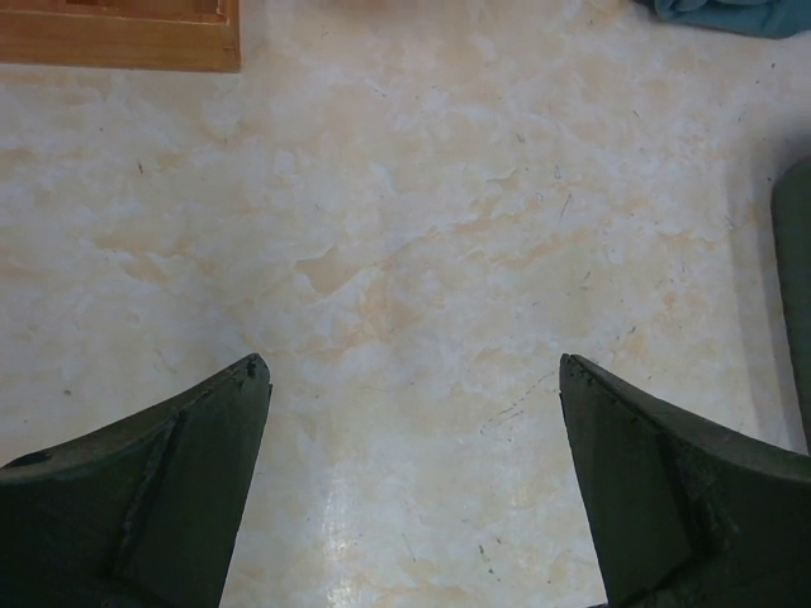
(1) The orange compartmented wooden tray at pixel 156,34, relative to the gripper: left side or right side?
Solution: left
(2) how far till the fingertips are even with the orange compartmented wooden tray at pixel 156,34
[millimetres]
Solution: 226
